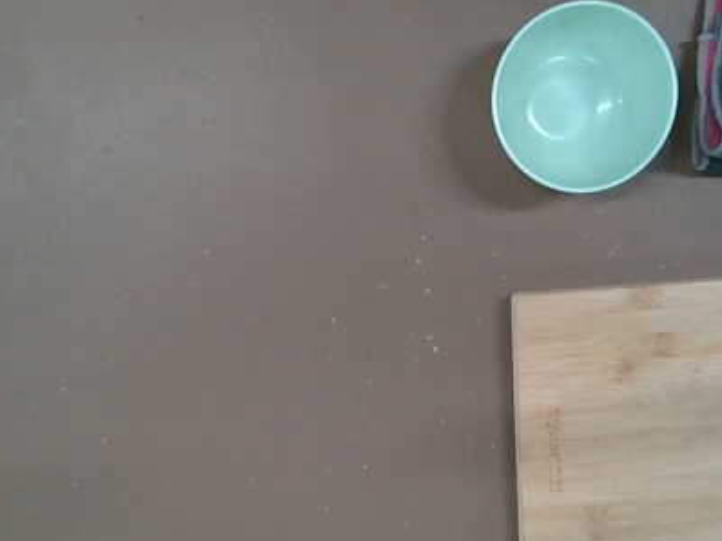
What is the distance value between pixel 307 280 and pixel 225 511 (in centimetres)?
19.8

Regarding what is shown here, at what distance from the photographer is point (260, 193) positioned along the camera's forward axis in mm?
522

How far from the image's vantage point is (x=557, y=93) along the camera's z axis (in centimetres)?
49.8

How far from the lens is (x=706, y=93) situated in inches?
19.19

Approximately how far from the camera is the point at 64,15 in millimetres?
510

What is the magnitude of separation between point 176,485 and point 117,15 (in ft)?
1.162

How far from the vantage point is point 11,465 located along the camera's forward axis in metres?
0.548

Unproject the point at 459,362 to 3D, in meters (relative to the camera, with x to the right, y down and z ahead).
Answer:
(0.075, 0.070, 0.533)

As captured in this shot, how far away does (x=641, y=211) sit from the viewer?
20.44 inches

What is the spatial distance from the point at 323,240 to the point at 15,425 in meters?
0.284

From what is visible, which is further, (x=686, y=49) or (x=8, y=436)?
(x=8, y=436)

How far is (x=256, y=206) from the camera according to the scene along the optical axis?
1.715 feet

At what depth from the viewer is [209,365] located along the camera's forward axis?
0.536 m

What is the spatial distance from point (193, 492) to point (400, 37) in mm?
380

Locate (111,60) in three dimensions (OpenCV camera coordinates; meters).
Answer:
(-0.179, -0.149, 0.513)

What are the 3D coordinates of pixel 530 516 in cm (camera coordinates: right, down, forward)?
(13.2, 19.1, 53.3)

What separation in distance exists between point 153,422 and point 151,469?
3.9 centimetres

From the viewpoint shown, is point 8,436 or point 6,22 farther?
point 8,436

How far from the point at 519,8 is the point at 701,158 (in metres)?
0.166

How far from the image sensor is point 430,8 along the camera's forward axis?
507 mm
